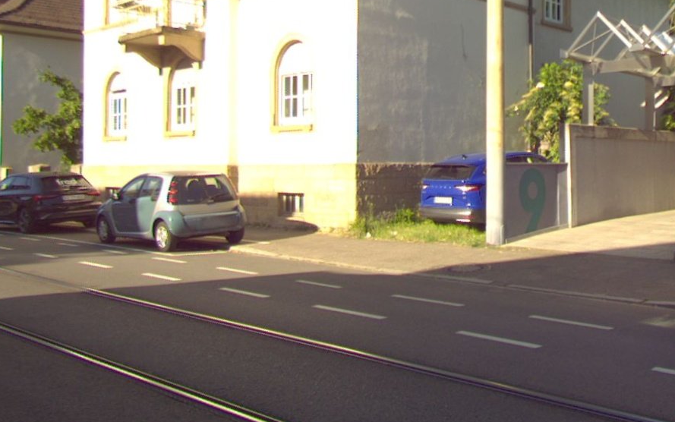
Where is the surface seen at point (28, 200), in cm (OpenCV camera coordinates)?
(-725, -31, 1969)

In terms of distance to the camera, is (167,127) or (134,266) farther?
(167,127)

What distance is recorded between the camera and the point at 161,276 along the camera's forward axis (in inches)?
463

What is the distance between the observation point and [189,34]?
19.8 meters

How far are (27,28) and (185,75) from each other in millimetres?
13746

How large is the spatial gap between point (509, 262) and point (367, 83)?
5.83 m

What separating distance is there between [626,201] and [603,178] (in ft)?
3.65

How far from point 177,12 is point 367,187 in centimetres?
843

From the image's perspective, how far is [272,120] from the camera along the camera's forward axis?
1847cm

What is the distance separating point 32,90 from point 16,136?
4731 mm

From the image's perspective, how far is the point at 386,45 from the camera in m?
16.8

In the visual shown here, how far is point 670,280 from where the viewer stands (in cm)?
992

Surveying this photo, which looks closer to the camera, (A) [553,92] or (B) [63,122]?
(A) [553,92]

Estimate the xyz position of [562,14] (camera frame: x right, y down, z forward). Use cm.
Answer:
(710, -603, 2290)

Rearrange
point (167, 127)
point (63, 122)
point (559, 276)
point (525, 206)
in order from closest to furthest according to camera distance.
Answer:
point (559, 276), point (525, 206), point (167, 127), point (63, 122)

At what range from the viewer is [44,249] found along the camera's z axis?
647 inches

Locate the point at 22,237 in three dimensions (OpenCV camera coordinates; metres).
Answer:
(-7.38, 0.55, 19.77)

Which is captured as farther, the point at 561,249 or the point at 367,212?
the point at 367,212

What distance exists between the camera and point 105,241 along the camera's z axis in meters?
16.9

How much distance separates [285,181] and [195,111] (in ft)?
12.7

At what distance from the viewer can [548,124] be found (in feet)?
62.1

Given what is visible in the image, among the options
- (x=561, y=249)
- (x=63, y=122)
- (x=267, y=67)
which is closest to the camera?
(x=561, y=249)

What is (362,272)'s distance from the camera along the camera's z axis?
40.8 ft
